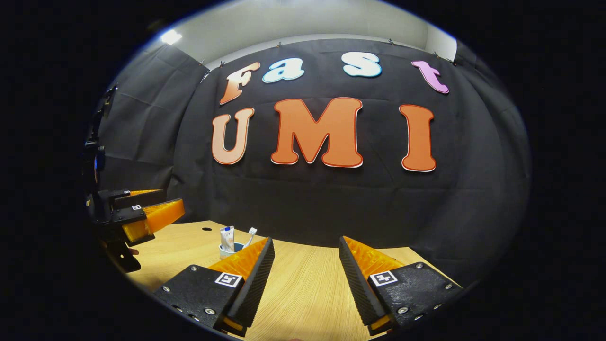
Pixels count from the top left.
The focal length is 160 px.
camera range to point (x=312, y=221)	0.588 m
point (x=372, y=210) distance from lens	0.515 m
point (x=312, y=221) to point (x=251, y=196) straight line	0.303 m
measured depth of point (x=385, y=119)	0.481 m
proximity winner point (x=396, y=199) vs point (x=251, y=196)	Point (x=396, y=199)
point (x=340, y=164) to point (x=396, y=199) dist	0.263 m
